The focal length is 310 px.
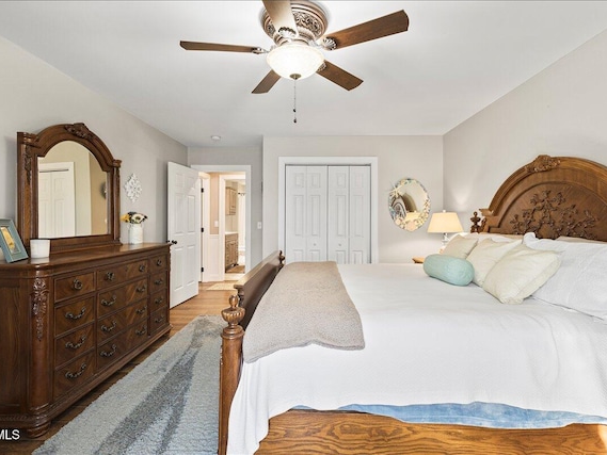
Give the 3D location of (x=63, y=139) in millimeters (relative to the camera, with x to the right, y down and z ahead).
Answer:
(-1945, -718, 2520)

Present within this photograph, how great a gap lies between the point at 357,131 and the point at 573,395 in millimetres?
3578

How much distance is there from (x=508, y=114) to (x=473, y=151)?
2.20 feet

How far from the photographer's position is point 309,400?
128cm

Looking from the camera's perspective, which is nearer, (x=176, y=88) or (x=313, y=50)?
(x=313, y=50)

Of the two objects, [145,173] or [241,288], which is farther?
[145,173]

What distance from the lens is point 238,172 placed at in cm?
533

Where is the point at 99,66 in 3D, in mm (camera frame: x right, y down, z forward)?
(-1628, -1288, 2484)

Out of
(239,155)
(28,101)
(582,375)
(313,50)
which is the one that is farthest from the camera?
(239,155)

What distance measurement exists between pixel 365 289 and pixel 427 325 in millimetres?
662

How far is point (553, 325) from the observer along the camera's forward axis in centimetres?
137

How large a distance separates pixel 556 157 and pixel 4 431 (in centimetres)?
399

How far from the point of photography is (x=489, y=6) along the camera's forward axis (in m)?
1.76

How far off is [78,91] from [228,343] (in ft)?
9.34

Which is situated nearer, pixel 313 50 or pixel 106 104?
pixel 313 50

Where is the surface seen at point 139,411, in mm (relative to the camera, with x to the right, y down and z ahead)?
(-1051, 1180, 1990)

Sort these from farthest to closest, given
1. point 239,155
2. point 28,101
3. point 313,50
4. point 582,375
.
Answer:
point 239,155, point 28,101, point 313,50, point 582,375

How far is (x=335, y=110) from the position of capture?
133 inches

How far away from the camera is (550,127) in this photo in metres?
2.42

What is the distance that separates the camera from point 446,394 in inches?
51.1

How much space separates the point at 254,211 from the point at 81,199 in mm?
2723

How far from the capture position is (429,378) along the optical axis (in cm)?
130

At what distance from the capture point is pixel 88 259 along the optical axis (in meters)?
2.14
